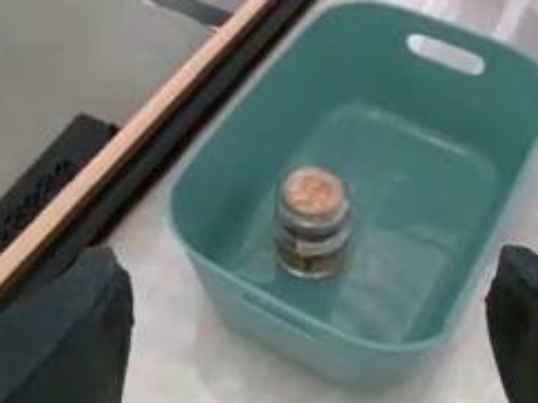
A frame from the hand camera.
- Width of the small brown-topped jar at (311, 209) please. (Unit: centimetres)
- ~3.6 centimeters
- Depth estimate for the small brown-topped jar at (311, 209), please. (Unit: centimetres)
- ~35.5 centimeters
